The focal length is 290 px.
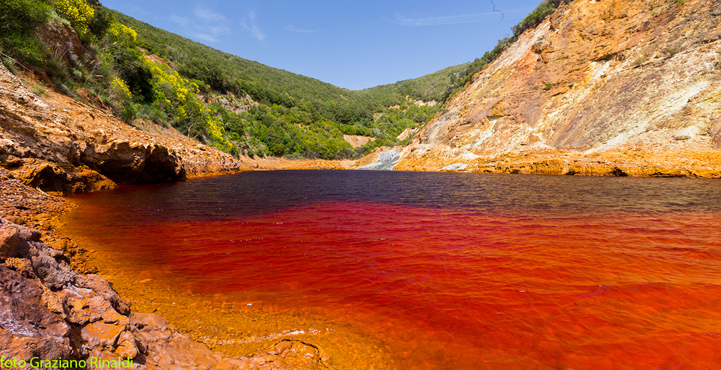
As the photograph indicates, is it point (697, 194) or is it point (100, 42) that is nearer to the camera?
point (697, 194)

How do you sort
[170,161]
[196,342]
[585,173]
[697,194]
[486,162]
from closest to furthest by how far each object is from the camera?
1. [196,342]
2. [697,194]
3. [170,161]
4. [585,173]
5. [486,162]

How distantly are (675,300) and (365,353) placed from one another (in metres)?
4.47

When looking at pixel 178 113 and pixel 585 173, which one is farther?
pixel 178 113

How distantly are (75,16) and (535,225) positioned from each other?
30.5m

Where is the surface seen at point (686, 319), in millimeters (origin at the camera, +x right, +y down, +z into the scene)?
(4090, 1688, 3596)

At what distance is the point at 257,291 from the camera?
4367 millimetres

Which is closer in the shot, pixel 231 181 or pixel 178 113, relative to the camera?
pixel 231 181

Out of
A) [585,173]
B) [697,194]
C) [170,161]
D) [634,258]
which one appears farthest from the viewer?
[585,173]

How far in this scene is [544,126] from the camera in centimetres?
3178

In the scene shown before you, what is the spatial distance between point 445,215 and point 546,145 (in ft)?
87.7

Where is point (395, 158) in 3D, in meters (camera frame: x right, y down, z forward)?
(5.69, -4.21, 46.06)

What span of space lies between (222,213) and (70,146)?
7964 millimetres

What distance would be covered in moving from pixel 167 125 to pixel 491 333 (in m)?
36.2

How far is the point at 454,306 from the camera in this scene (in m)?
4.03

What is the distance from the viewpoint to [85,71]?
778 inches

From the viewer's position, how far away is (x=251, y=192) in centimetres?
1562

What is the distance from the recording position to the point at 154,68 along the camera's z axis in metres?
34.2

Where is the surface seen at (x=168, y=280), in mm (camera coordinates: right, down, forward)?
(-3098, 1536, 4629)

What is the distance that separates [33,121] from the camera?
1094 centimetres

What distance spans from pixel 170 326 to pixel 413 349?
8.95 ft

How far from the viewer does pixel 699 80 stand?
22.4 meters

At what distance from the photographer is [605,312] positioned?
3797 millimetres
